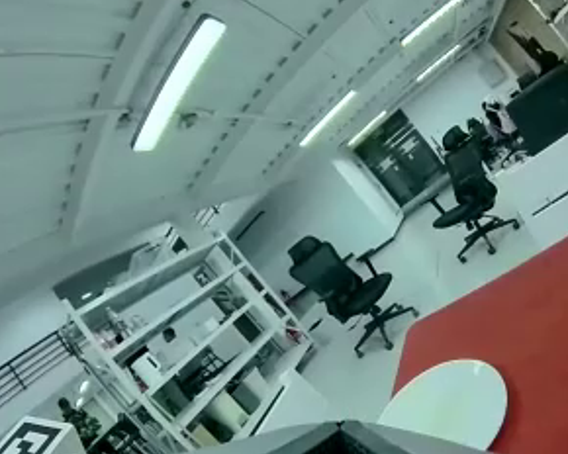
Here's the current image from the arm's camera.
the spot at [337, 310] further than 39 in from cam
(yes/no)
Yes.

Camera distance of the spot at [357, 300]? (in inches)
Roughly 74.5 in.

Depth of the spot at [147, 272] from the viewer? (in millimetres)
Roughly 2269 mm.

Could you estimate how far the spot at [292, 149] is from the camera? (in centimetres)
Roughly 439.9 cm.

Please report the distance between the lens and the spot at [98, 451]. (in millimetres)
Roughly 2269 mm.

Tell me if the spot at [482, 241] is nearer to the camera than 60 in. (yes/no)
No.

